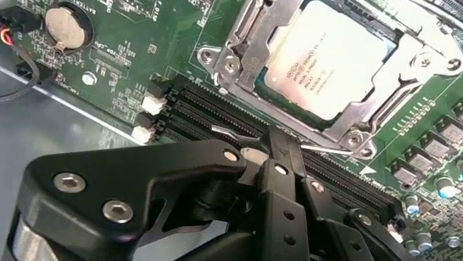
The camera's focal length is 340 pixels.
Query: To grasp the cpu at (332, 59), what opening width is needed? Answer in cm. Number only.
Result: 4.5
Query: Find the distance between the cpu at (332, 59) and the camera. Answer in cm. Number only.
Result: 14.3
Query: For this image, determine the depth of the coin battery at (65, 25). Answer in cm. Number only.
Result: 16.0
